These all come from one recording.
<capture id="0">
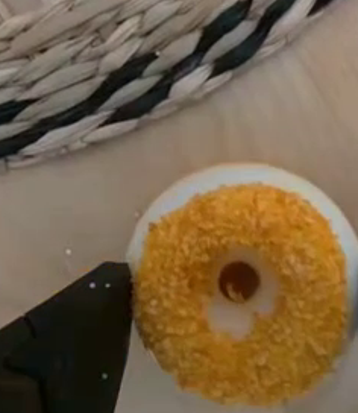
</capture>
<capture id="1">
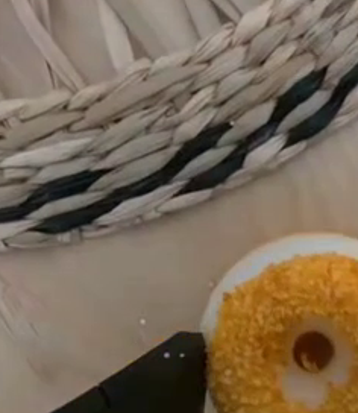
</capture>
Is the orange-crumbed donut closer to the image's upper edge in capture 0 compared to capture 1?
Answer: yes
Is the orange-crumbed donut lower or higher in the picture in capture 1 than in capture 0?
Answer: lower
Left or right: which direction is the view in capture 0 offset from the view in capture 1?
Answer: right
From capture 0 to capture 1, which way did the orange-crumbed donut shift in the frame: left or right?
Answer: right
